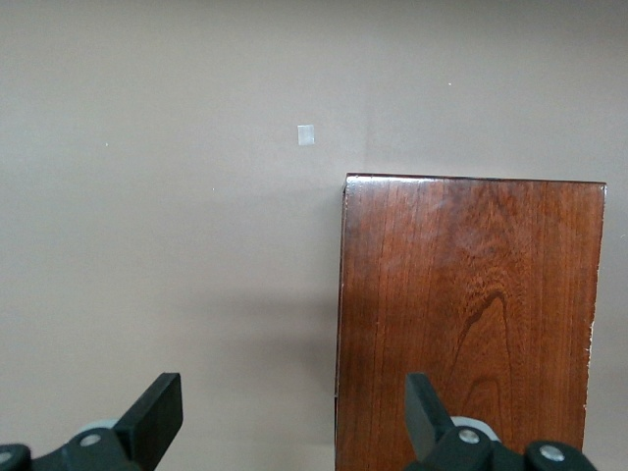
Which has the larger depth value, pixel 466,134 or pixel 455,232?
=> Pixel 466,134 is deeper.
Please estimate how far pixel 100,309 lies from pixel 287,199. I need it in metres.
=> Looks like 0.353 meters.
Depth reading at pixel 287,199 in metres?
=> Pixel 287,199 sits about 0.591 meters away.
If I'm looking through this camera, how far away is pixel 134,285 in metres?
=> About 0.608 meters from the camera.
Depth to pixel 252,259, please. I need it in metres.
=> I'd say 0.599 meters.
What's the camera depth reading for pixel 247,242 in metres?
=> Roughly 0.598 meters.
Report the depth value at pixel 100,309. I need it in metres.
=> 0.613 meters from the camera.
